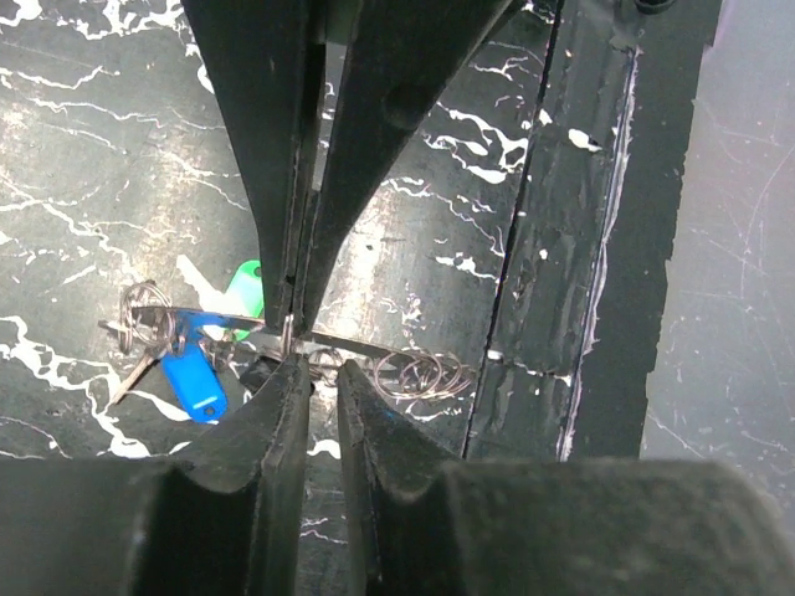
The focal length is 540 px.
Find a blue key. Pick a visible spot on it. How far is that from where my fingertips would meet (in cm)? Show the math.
Where the fingertips would meet: at (320, 367), depth ~ 14.9 cm
Blue key: at (186, 369), depth ~ 28.5 cm
Forward = object depth - fingertip depth = 28.5 - 14.9 = 13.6 cm
Right of the fingertips ~ -7.3 cm
Down from the fingertips ~ 1.7 cm
Straight-line distance = sqrt(forward**2 + right**2 + down**2) = sqrt(13.6**2 + (-7.3)**2 + 1.7**2) = 15.5 cm
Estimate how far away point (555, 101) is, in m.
0.372
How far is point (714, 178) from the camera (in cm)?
39.2
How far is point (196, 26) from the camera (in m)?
0.082
